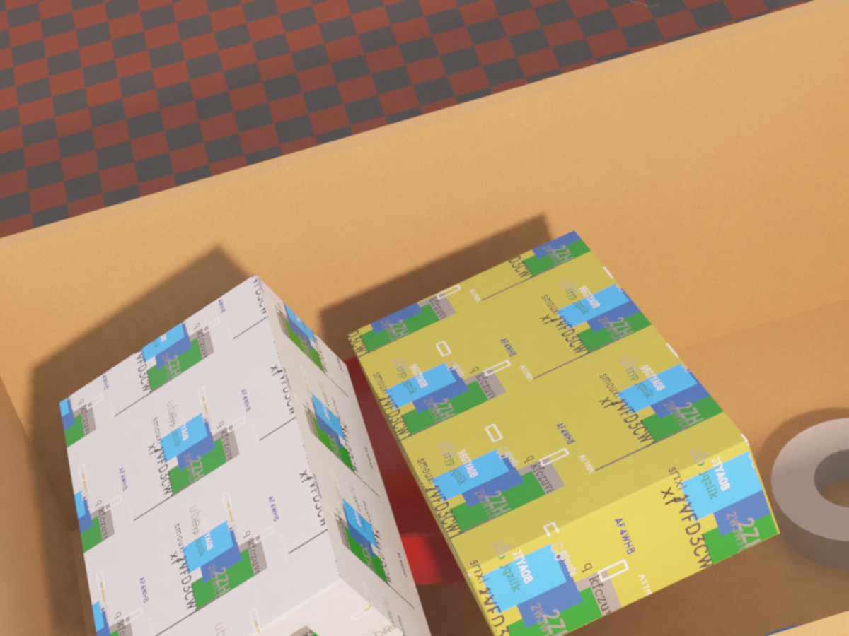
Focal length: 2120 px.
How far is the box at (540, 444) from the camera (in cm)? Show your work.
Physical size ≈ 10.0 cm
Opposite edges: (425, 498), (692, 373)
Size in the image = √((692 − 425)² + (498 − 373)²) = 295 px
Depth = focal length × physical size / size in the image = 2120 × 10.0 / 295 = 71.9 cm
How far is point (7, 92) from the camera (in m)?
1.21
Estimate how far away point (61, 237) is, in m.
0.85
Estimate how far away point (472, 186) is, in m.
0.88
